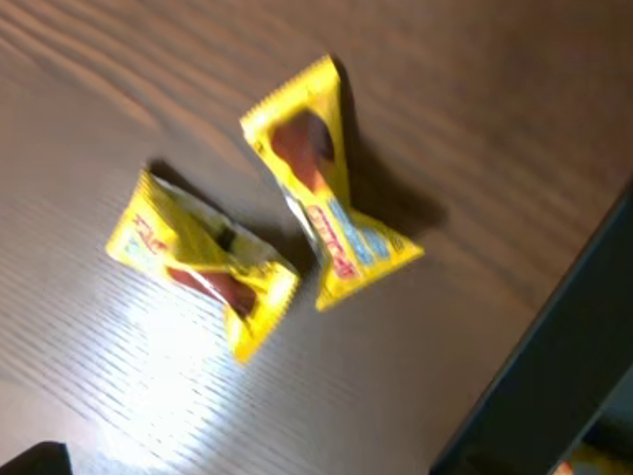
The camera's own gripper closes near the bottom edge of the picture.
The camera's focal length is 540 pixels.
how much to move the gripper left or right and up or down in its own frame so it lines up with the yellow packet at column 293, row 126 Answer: right 1.7 cm, up 2.5 cm
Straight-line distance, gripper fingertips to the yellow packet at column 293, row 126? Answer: around 19.9 cm
